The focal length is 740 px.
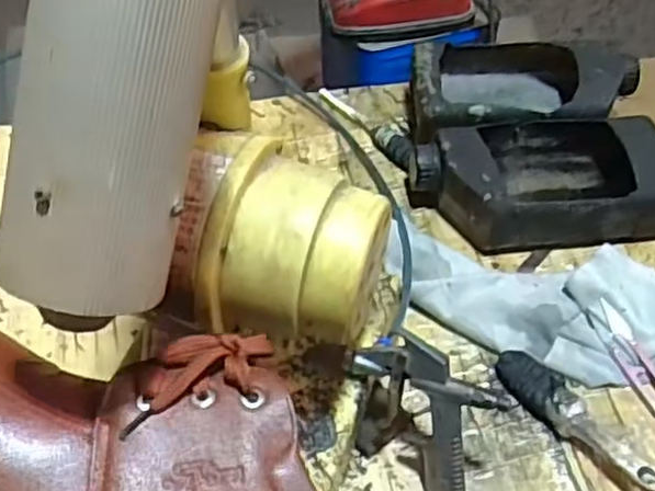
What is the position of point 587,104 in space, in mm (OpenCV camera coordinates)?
(242, -131, 673)

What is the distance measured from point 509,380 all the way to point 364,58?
66.6 centimetres

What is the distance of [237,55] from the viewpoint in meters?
0.400

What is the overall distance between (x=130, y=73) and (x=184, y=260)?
0.508 ft

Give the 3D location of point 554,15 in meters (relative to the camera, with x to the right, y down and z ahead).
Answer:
(0.528, -0.535, 1.685)

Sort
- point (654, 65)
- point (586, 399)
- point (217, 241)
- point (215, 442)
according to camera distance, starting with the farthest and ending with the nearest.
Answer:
1. point (654, 65)
2. point (586, 399)
3. point (217, 241)
4. point (215, 442)

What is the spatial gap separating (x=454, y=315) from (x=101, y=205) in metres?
0.390

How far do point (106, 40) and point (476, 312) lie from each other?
0.418m

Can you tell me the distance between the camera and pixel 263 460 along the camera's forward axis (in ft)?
1.065

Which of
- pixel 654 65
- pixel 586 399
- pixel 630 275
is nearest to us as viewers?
pixel 586 399

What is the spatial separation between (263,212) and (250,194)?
0.012 meters

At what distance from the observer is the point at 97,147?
0.256m

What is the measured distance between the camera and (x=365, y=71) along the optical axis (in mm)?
1097

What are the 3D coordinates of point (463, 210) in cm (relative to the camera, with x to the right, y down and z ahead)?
(11.8, -3.0, 63.2)

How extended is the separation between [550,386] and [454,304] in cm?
10.3

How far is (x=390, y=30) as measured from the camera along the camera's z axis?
1075 mm

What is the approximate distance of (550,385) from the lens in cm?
53.7

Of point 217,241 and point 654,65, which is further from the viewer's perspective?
point 654,65

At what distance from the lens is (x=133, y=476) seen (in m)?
0.317

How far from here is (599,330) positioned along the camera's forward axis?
58.9cm

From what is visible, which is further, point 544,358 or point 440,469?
point 544,358

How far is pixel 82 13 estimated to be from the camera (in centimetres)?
24.2

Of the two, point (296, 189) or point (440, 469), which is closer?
point (296, 189)
